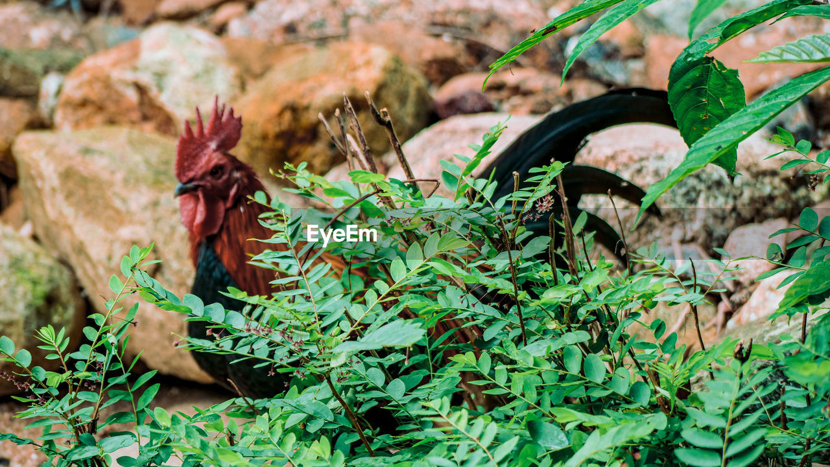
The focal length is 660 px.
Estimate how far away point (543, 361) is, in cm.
27.4
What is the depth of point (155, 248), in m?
0.80
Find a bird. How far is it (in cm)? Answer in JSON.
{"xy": [240, 217], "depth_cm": 54.6}
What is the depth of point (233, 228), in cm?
54.4
